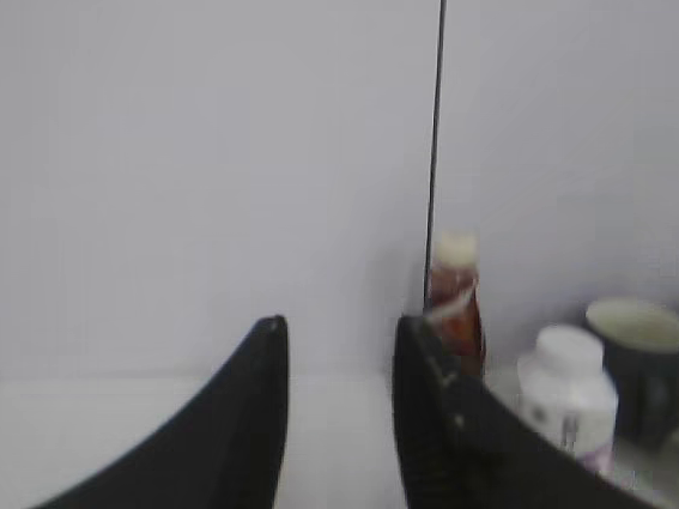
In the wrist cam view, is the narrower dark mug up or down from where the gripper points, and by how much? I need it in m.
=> 0.209 meters down.
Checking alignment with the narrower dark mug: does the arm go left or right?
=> Right.
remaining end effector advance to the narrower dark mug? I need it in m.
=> 0.247 meters.
